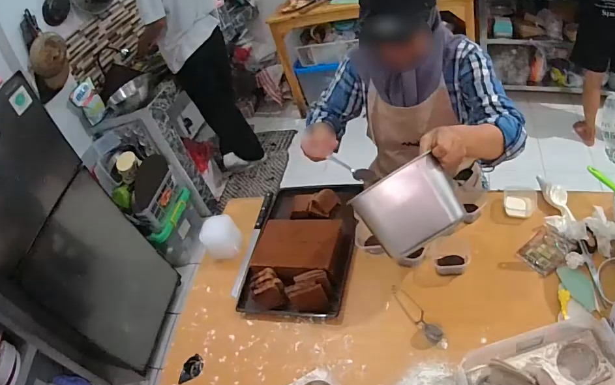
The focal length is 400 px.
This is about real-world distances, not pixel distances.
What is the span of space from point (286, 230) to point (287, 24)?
1659 mm

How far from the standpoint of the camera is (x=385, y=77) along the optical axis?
92.6cm

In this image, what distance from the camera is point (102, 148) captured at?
1.81 meters

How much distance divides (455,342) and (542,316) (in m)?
0.18

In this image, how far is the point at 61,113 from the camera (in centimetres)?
175.5

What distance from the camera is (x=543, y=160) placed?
179.9cm

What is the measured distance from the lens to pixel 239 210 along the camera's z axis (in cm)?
107.0

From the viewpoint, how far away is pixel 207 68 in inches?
80.20

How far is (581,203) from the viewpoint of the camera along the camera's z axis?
2.489 feet

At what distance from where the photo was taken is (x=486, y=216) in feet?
2.71

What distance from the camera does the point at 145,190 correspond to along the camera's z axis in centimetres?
182.5

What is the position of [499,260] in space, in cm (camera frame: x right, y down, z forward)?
(38.9, 13.3, 74.2)

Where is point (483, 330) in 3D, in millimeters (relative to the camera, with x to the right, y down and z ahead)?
(320, 252, 655)

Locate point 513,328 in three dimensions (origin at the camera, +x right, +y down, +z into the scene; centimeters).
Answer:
(37.5, 24.5, 63.5)

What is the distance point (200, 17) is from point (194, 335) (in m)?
1.51
